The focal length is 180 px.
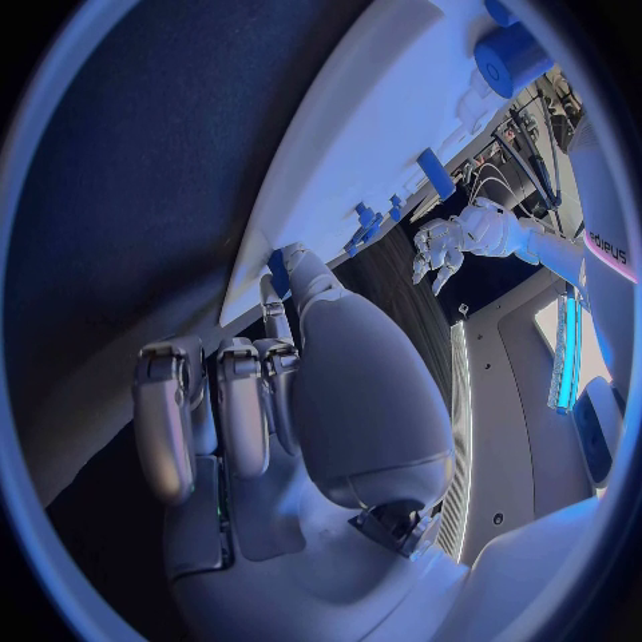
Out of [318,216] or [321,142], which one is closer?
[321,142]

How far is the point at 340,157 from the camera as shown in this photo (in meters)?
0.059

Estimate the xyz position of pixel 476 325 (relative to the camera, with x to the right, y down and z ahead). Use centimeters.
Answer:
(241.5, 6.1, 208.6)

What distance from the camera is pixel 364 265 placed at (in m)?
1.225

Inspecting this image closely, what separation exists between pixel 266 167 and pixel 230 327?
180 mm

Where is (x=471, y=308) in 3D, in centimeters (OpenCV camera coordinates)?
(259.7, -16.5, 236.7)

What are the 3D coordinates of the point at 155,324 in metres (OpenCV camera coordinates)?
(-0.098, 0.002, 0.084)

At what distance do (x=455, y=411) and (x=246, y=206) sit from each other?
212.0 centimetres

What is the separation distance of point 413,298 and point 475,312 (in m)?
1.751

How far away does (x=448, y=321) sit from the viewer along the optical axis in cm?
256.0

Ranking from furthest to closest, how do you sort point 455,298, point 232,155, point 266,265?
point 455,298 > point 266,265 > point 232,155

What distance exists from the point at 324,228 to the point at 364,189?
0.117 ft

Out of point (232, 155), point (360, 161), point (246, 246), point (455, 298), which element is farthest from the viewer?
point (455, 298)

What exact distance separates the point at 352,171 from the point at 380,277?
136.0 cm

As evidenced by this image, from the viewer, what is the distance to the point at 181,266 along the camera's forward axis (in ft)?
0.238

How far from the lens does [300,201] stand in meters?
0.069

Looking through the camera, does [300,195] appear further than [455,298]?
No

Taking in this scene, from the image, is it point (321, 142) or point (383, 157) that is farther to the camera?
point (383, 157)

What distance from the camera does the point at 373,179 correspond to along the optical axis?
3.98 inches

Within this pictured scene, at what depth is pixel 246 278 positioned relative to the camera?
125mm

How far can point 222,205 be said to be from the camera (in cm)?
6.6

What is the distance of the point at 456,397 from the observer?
5.007 ft

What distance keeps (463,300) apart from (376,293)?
7.761ft
